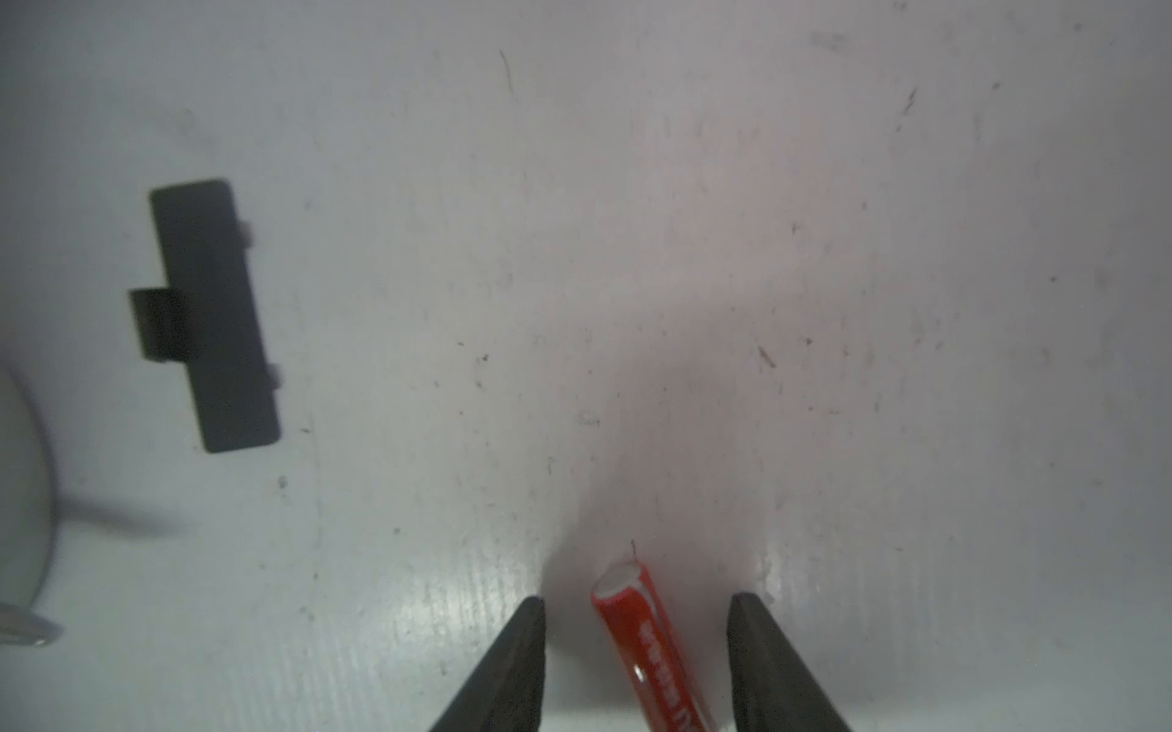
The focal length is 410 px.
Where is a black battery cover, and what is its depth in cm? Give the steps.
Pixel: (209, 317)
Endpoints: (138, 331), (255, 308)
Apparent size = √((255 - 138)² + (331 - 308)²) = 119 px
True size ≈ 2.6 cm
Depth = focal length × true size / apparent size = 410 × 2.6 / 119 = 9.0 cm
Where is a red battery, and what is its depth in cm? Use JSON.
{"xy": [646, 639], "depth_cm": 8.6}
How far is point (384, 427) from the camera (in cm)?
9.5
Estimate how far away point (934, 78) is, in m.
0.09
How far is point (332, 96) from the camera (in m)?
0.09
